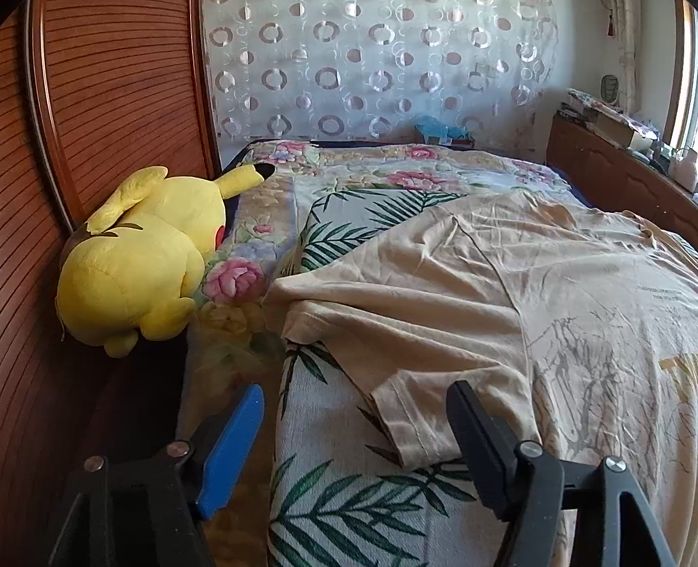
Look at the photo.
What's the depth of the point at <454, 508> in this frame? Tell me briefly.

Somewhere near 4.2 inches.

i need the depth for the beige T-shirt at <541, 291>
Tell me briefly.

Approximately 8.1 inches.

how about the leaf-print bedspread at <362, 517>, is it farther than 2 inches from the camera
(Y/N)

Y

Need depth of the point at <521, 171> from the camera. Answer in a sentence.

The point at <521, 171> sits about 46.1 inches away.

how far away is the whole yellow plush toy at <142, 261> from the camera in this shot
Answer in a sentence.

It's roughly 14.0 inches from the lens.

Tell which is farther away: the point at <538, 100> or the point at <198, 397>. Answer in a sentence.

The more distant is the point at <538, 100>.

